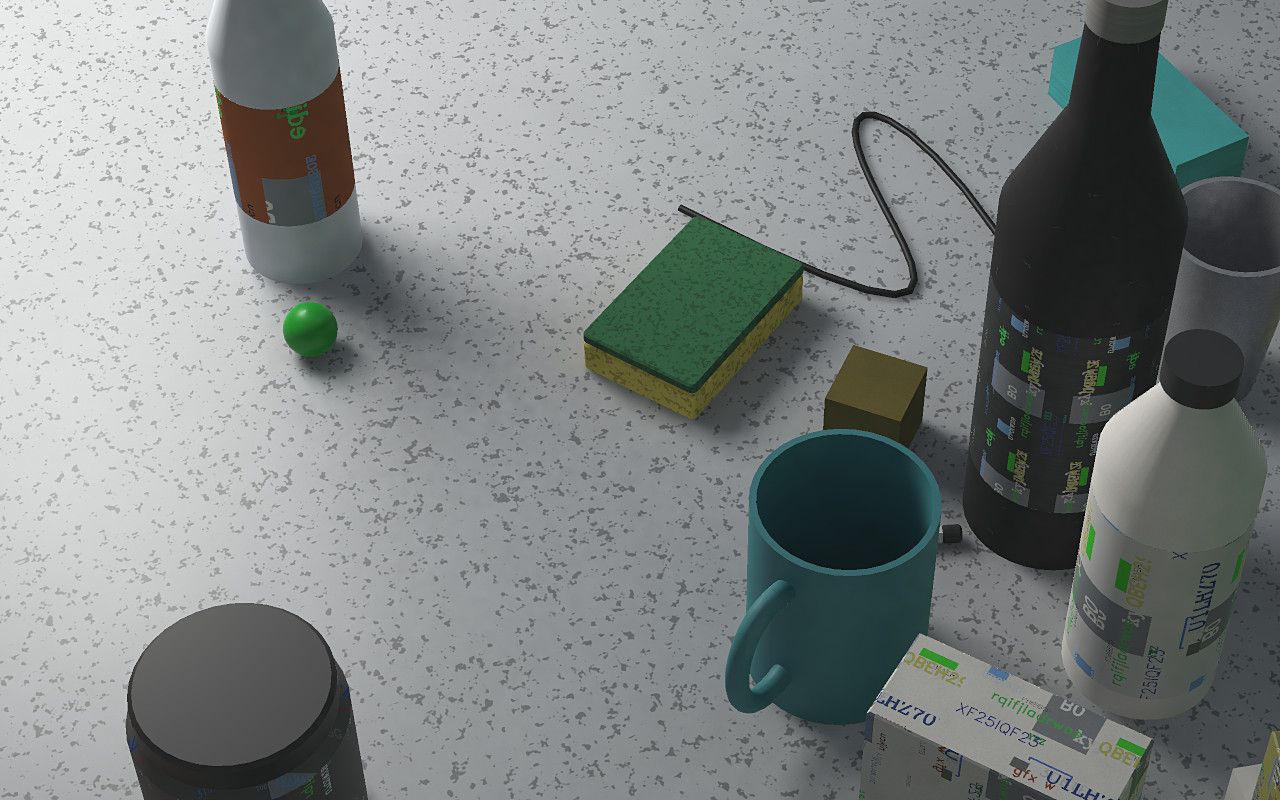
the depth at the sponge seen at (693, 316)? Use centimetres. Leave out the unit.
Answer:
120
How far is point (137, 110) beyond the mug seen at (827, 611) as seen from the camera? Use centimetres. Leave out the unit.
Answer:
33
Which is closer to where the photo was taken from, point (143, 372) or the jar seen at (242, 711)?
Answer:
jar seen at (242, 711)
What is the direct line distance between the jar seen at (242, 711) and the sponge seen at (693, 316)? Use centimetres. Leave out the unit.
Answer:
34
I need the actual distance from the mug seen at (827, 611) to the cube seen at (877, 396), not the on-screen one. Use centimetres. Leave out the unit.
Answer:
16
Range to point (272, 759)? Use centimetres. Leave out the unit.
Answer:
94
Of the cube seen at (877, 396) and point (1118, 459), which has the smaller depth?
Answer:
point (1118, 459)
I want to know how far point (370, 247) is from the camera. Use centimetres. Leave out the unit.
Answer:
127
